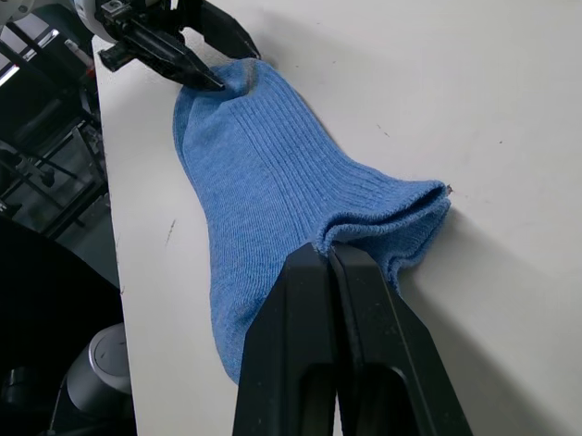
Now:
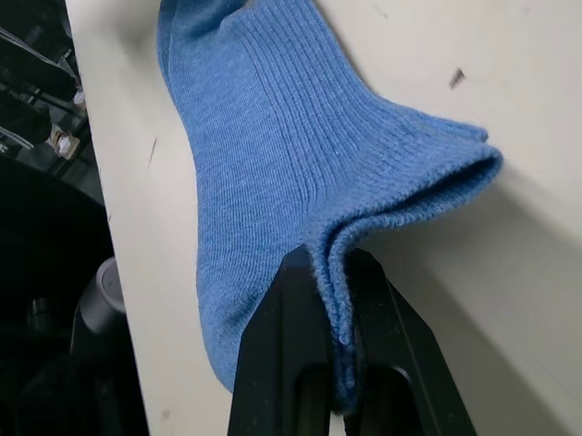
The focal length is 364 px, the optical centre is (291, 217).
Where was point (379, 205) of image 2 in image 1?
moved
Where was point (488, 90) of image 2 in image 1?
[472, 203]
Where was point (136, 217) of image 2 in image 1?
[148, 292]
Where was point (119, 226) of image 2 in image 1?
[130, 300]
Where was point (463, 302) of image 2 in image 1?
[458, 392]
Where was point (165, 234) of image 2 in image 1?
[175, 311]
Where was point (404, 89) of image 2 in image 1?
hidden
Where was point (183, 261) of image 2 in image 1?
[192, 339]
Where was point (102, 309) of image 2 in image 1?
[90, 383]
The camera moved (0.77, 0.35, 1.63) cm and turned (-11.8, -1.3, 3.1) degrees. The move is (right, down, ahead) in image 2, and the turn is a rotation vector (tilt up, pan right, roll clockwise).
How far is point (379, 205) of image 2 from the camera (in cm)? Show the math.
In image 1: it moved, so can't triangulate
Depth: about 7.0 cm
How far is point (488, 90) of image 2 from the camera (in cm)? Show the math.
In image 1: (472, 203)
Lens distortion: small
Corrected for the turn = (472, 203) rotated by (11.8, 1.3, -3.1) degrees = (485, 115)
Shift in y = 115 - 90 = 25 px
Pixels from centre = 115 - 217 = -102 px
Depth = (focal length * move down - pixels from centre * move ahead) / shift = (364 * 0.35 - (-102) * 1.63) / 25 = (127.4 - (-166.26)) / 25 = 293.66 / 25 = 11.7 cm
